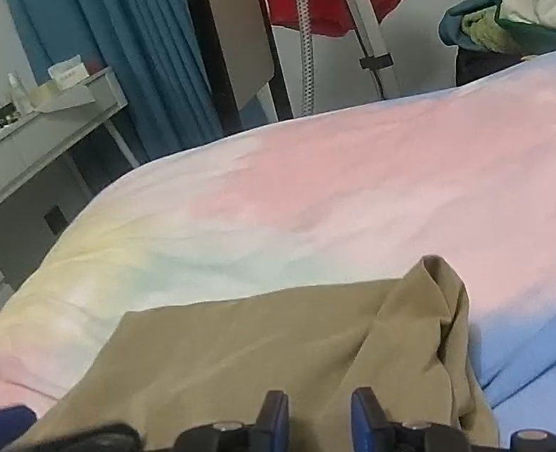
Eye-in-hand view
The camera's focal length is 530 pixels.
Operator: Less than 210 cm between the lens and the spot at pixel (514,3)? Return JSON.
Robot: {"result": true}
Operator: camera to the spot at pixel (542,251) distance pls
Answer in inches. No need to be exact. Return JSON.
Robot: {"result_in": 12}
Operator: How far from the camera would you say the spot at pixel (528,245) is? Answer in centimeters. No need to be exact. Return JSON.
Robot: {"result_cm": 31}
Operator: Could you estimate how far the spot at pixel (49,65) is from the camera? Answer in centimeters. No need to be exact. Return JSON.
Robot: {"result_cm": 203}
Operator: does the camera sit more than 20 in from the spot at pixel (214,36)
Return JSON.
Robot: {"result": true}
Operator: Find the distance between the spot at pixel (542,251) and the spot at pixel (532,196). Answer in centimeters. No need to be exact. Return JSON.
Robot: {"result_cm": 7}
